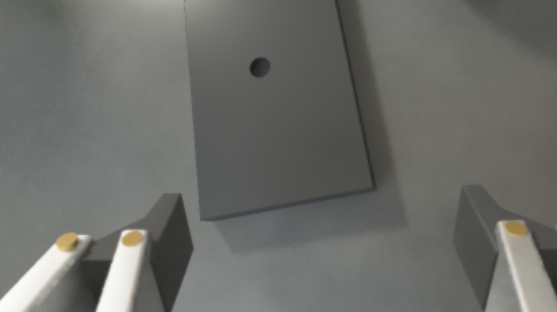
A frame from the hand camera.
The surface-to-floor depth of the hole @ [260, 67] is 0.004 meters.
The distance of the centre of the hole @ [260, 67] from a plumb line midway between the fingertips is 0.068 meters.
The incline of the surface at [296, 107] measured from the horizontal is 0 deg.
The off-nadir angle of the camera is 21 deg.
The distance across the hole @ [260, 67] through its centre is 0.009 meters.
